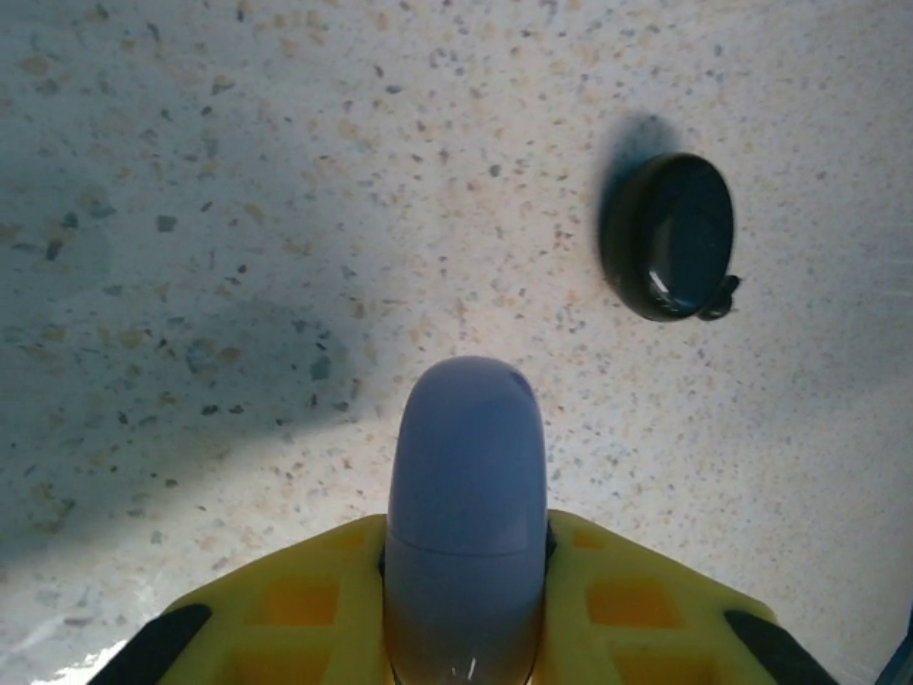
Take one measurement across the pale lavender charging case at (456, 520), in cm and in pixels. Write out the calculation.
True size: about 2.0 cm
Edge pixels: (387, 520), (548, 520)
Apparent size = 548 - 387 = 161 px
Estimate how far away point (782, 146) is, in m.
0.226
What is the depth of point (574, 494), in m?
0.173
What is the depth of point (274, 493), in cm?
11.1
